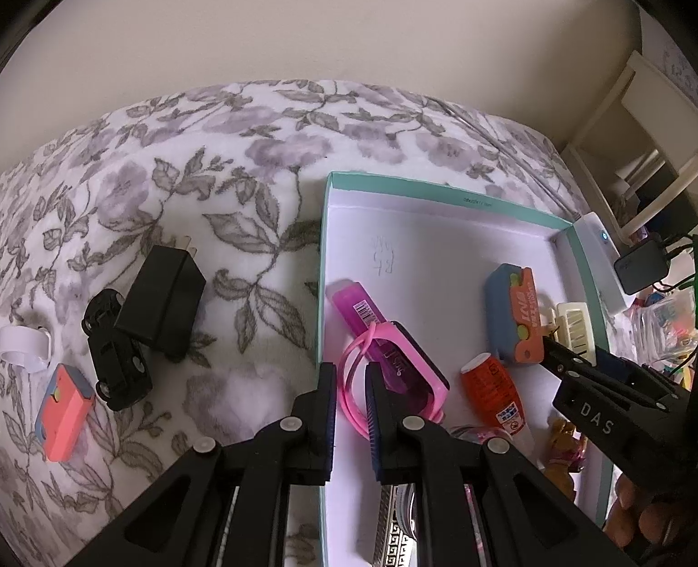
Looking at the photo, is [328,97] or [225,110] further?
[328,97]

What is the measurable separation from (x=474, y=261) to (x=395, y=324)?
99 mm

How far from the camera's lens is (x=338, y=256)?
174 millimetres

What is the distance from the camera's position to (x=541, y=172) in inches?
10.86

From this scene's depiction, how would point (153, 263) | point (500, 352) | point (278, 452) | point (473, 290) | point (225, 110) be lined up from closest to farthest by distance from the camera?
1. point (278, 452)
2. point (153, 263)
3. point (500, 352)
4. point (473, 290)
5. point (225, 110)

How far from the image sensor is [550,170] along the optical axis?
0.940 feet

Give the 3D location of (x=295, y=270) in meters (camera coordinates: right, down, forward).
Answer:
(-0.033, -0.008, 0.169)

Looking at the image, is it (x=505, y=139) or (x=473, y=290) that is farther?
(x=505, y=139)

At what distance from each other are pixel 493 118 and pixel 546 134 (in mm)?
160

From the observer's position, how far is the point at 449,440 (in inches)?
2.59

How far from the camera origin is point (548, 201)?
0.821ft

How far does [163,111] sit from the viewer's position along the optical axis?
227mm

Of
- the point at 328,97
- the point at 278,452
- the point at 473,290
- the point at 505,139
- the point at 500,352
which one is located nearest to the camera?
the point at 278,452

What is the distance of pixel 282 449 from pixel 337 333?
9.2 cm

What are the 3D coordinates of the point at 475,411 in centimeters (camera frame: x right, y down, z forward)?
(7.6, 7.6, 14.2)

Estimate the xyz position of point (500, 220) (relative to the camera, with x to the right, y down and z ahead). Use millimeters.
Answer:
(124, -54, 202)

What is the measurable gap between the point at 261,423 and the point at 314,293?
81 mm

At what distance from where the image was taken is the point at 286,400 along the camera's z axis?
137 mm

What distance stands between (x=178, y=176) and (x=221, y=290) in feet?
0.378

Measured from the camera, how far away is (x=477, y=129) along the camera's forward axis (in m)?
0.279

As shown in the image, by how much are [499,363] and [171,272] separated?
18.3 cm

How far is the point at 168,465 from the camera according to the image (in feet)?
0.354

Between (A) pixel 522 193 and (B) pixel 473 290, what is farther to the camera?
(A) pixel 522 193
